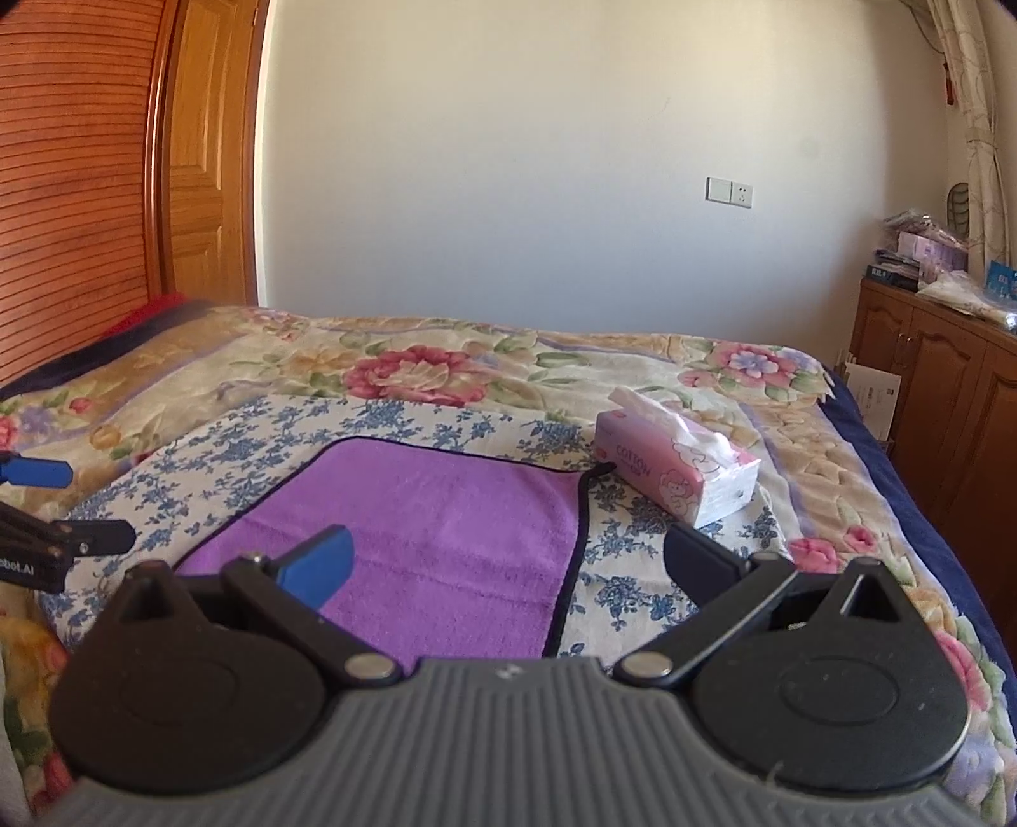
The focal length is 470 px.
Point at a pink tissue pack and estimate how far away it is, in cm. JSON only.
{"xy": [700, 478], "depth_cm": 37.0}
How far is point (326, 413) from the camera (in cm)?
58.5
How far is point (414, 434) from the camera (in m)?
0.543
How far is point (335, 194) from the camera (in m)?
1.663
